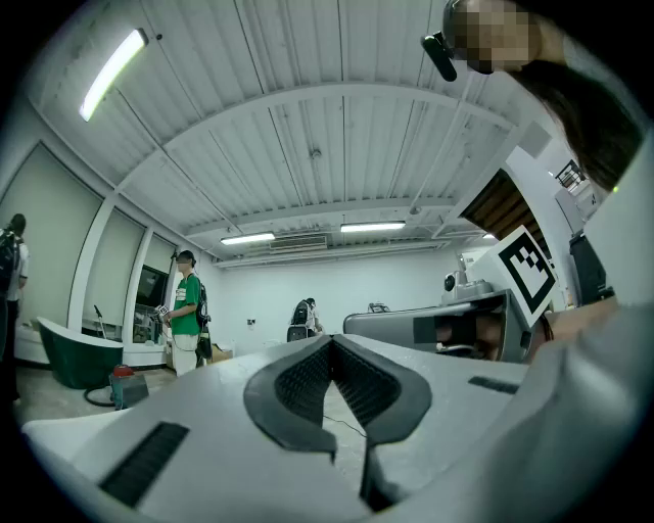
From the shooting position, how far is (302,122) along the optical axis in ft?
4.359

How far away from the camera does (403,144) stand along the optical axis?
1587 mm

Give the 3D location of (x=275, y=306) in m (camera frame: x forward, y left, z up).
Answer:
(3.640, 1.319, -1.164)

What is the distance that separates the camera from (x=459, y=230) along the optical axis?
10.744 feet

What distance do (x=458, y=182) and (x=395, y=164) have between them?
1321mm

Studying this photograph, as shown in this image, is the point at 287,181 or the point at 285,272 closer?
the point at 287,181

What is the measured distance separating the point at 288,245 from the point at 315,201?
1.273 metres

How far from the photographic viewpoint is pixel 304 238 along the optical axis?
3379 millimetres

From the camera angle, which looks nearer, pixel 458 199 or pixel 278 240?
pixel 458 199

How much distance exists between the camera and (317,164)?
1890mm

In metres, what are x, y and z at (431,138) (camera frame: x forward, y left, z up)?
(1.432, -1.310, 1.552)

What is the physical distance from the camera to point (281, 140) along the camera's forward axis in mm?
1488

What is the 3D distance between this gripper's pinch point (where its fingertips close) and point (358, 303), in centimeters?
367.4

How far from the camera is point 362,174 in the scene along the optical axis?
206.6 cm

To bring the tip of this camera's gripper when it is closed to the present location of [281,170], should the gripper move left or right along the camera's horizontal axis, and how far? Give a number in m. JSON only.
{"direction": "left", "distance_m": 0.652}

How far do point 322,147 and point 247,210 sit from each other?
69.68 inches

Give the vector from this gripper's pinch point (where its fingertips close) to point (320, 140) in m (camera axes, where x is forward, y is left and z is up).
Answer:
(1.449, 0.104, 1.478)

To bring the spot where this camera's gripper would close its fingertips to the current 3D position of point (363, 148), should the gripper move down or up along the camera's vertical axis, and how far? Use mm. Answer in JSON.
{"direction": "up", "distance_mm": 1467}

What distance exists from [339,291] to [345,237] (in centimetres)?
134.6

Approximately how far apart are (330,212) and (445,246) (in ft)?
11.638

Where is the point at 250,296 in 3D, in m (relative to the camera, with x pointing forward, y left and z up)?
(3.763, 2.043, -0.963)

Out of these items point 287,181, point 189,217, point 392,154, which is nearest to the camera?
point 392,154

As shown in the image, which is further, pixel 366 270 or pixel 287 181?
pixel 366 270

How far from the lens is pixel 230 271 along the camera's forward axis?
407.4 centimetres

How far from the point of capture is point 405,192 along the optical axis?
2.422 metres

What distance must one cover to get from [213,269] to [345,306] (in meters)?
3.781

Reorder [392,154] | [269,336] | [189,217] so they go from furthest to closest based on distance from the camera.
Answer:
[269,336]
[189,217]
[392,154]
